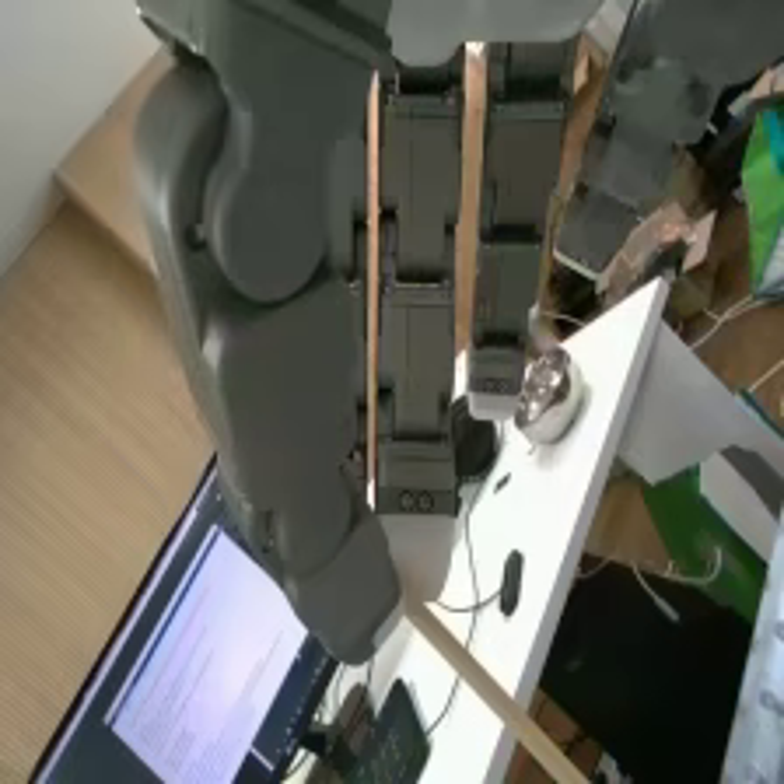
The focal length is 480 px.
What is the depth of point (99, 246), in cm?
246.9
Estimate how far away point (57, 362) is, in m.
2.313
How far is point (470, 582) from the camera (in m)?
0.695
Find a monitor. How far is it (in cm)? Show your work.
Position in the image: (208, 677)
Edge pixels: (123, 623), (305, 728)
Size in pixels = sqrt((305 - 123)^2 + (728 - 623)^2) = 210 px
Actual size ≈ 32.2 cm
Depth = focal length * actual size / size in pixels = 480 * 32.2 / 210 = 73.6 cm
